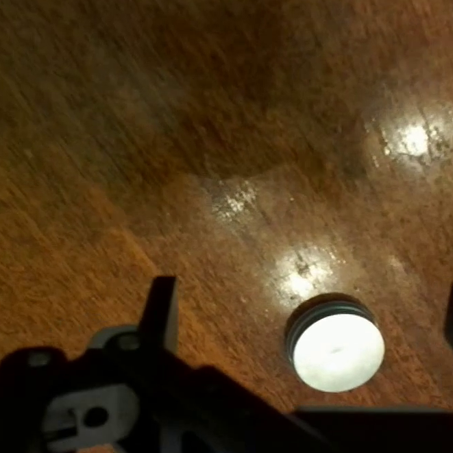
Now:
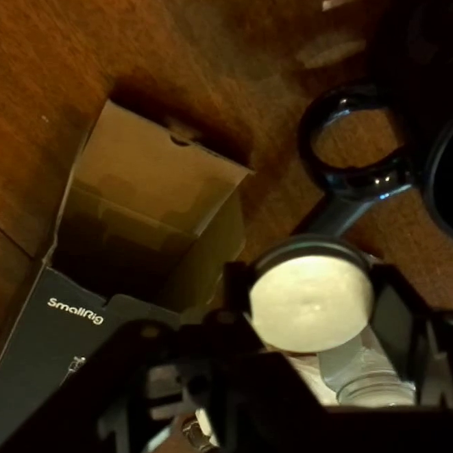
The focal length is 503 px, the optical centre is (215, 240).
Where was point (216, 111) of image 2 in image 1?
out of view
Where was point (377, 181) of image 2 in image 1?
out of view
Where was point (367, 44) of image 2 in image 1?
out of view
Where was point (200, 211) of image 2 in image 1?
out of view
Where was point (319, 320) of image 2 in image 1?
moved
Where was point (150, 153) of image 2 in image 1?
out of view
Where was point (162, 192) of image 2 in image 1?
out of view
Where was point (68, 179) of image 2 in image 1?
out of view
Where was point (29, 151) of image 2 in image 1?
out of view
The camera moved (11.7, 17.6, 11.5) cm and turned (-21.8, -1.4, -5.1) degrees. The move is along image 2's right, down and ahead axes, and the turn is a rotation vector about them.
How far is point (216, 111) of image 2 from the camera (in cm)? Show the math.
In image 1: out of view, so can't triangulate
Estimated depth ≈ 25.8 cm
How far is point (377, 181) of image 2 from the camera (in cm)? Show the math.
In image 1: out of view, so can't triangulate
Estimated depth ≈ 18.7 cm
